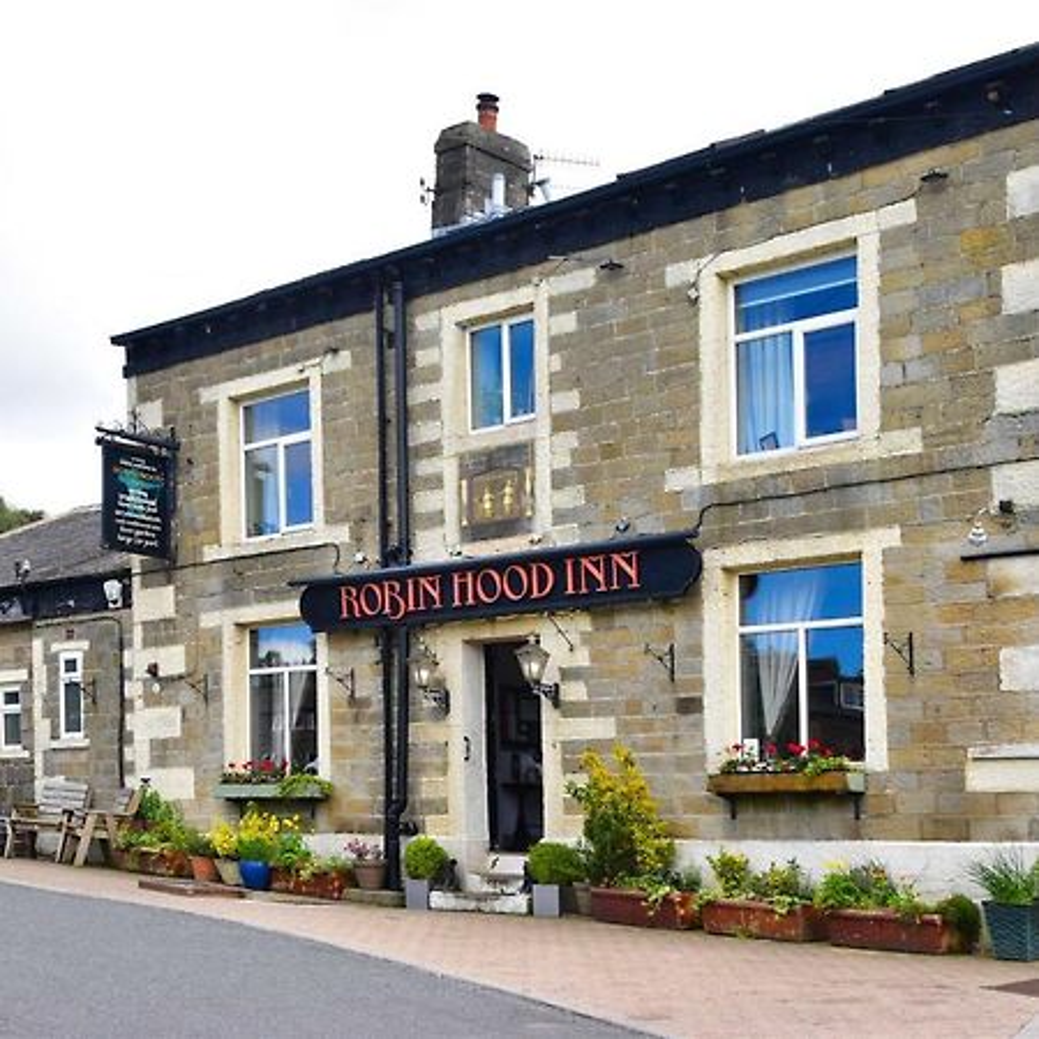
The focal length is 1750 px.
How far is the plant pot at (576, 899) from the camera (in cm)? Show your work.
Edges: (577, 882), (577, 916)
Real span: about 30.6 cm
Span in the image = 916 - 882 = 34 px
Depth = focal length * real span / span in the image = 1750 * 30.6 / 34 = 1575.0 cm
